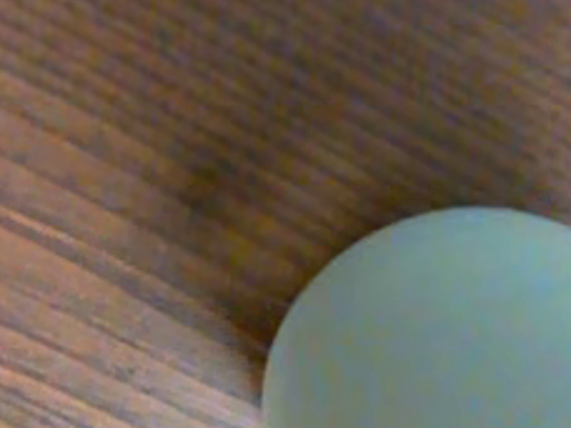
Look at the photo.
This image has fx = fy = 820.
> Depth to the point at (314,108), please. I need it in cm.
~12.3 cm
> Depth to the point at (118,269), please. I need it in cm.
~12.1 cm
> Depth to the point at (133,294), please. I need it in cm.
~12.2 cm
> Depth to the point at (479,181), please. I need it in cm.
~13.0 cm
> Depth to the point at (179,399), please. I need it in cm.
~12.7 cm
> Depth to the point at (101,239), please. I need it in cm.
~12.0 cm
